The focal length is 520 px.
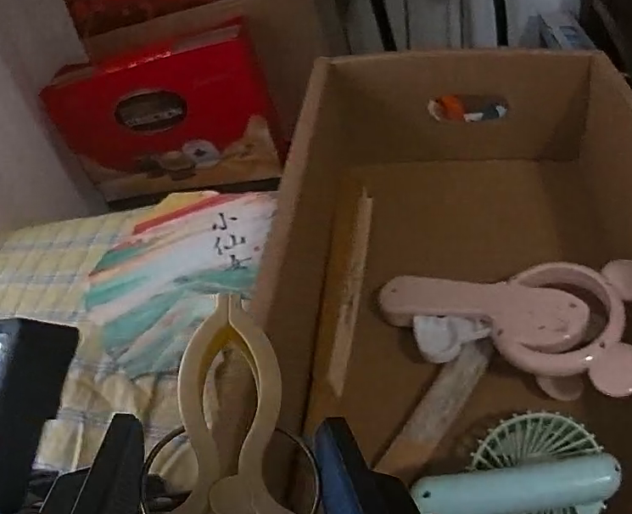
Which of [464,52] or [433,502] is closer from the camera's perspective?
[433,502]

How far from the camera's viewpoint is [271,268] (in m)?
0.25

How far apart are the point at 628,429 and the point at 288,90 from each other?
0.67 metres

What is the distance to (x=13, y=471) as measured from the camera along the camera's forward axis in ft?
0.50

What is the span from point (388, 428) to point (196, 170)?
1.939ft

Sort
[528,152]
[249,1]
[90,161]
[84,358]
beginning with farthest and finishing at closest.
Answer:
[90,161], [249,1], [528,152], [84,358]

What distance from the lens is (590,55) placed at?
35.9 centimetres

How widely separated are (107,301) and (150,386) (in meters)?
0.10

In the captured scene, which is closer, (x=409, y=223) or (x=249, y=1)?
(x=409, y=223)

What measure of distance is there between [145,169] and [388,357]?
594 millimetres

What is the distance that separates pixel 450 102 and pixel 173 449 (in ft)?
1.13

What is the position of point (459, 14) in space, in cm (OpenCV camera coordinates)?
(32.1, -51.2, 100.6)

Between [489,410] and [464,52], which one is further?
[464,52]

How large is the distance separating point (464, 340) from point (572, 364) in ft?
0.23

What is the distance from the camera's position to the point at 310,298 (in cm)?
30.4

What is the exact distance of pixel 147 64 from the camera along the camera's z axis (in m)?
0.65

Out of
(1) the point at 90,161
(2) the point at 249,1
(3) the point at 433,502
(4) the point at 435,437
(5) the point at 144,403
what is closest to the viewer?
(3) the point at 433,502

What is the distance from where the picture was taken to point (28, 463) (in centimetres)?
15.9

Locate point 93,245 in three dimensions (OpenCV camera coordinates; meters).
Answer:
(-0.219, -0.014, 0.485)

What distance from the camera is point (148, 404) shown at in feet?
1.12

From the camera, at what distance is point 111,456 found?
0.307 feet

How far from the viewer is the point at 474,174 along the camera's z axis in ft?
1.45

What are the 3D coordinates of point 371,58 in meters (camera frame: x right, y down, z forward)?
(0.048, -0.159, 0.400)
